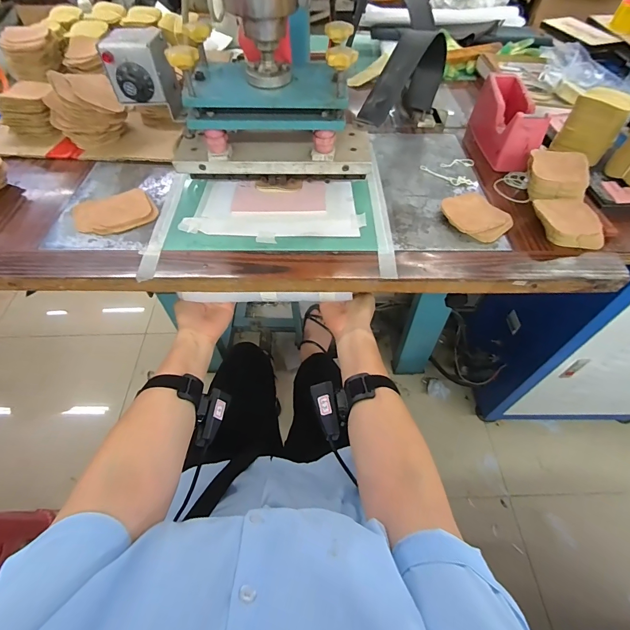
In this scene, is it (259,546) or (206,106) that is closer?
(259,546)

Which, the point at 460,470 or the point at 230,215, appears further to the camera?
the point at 460,470

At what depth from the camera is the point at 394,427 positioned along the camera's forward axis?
0.38 meters

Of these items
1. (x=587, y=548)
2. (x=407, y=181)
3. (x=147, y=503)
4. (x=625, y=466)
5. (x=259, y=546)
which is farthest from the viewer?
(x=625, y=466)

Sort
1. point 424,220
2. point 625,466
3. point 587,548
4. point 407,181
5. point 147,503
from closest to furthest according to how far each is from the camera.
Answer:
point 147,503
point 424,220
point 407,181
point 587,548
point 625,466

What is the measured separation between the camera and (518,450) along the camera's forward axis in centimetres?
113.6

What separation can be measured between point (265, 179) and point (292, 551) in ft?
1.74

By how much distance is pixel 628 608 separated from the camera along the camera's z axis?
924mm

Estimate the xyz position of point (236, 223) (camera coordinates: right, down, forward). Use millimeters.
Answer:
(-122, -143, 547)

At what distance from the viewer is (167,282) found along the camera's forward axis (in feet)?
1.62

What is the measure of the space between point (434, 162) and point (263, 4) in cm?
38.7

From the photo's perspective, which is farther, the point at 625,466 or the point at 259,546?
the point at 625,466

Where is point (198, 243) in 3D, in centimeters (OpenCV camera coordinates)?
(-17.5, -10.7, 52.2)

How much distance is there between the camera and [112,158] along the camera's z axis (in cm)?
64.7

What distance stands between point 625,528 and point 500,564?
437mm

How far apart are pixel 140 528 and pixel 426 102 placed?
0.84m

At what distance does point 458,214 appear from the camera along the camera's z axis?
54.1cm

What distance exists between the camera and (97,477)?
12.19 inches

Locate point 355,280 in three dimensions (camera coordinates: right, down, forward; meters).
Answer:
(0.056, -0.048, 0.486)

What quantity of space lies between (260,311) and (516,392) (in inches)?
35.72

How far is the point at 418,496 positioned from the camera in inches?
12.93

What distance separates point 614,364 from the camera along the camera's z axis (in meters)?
0.78

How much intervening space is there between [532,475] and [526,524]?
5.57 inches
